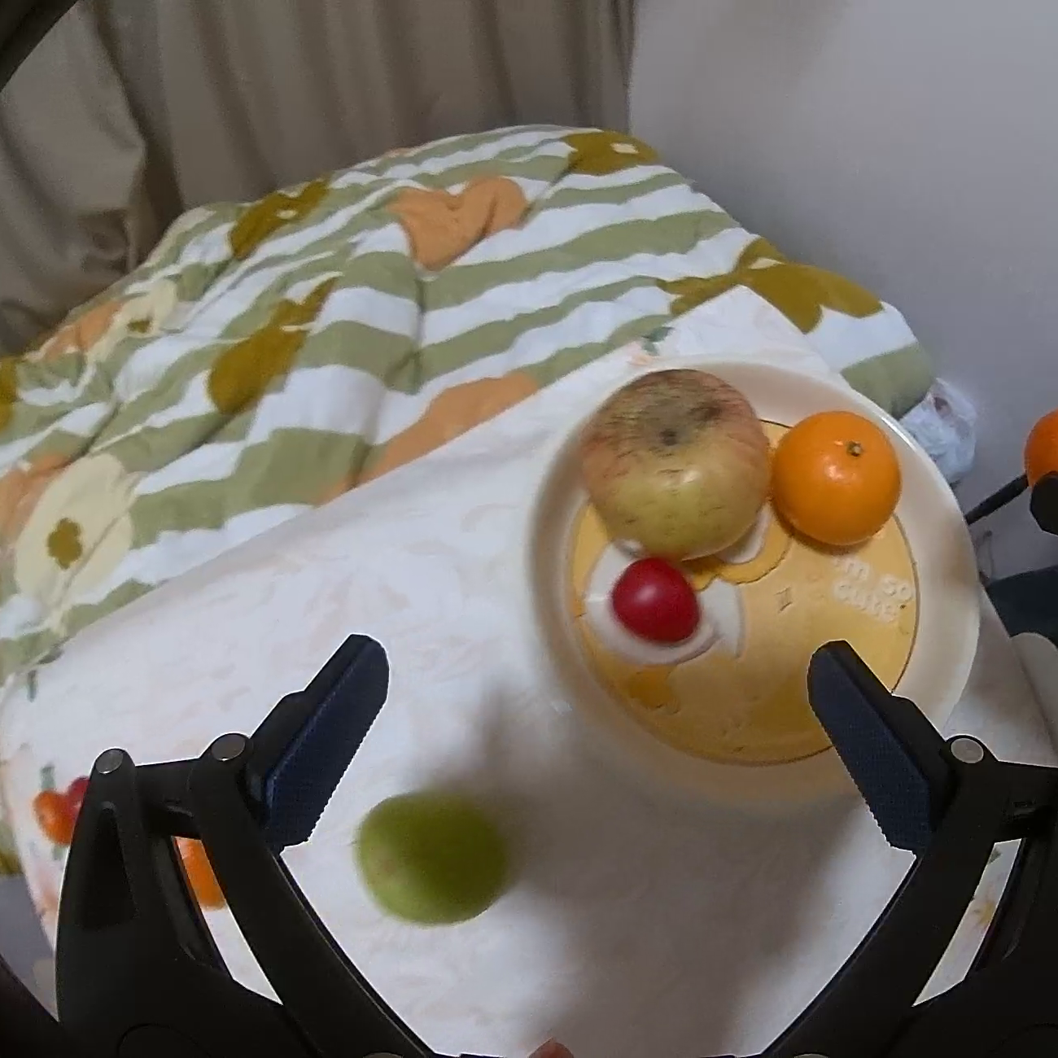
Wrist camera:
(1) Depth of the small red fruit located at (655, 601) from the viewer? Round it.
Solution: 17 centimetres
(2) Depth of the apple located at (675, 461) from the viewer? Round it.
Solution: 16 centimetres
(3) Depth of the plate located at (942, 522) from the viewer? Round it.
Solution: 19 centimetres
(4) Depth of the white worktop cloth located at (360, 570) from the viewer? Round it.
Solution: 21 centimetres
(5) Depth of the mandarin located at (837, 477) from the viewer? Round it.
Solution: 18 centimetres
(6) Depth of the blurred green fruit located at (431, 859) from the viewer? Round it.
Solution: 12 centimetres
